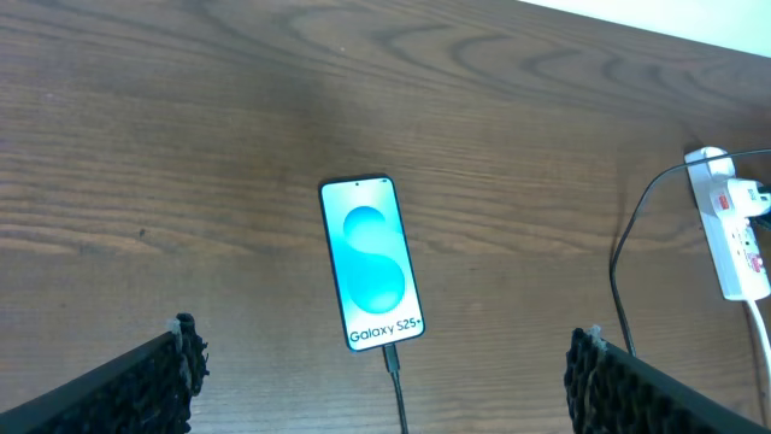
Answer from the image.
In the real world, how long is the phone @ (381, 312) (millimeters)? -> 158 millimeters.
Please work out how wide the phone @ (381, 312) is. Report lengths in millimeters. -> 74 millimeters.
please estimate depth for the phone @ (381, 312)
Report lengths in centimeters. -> 36 centimeters.
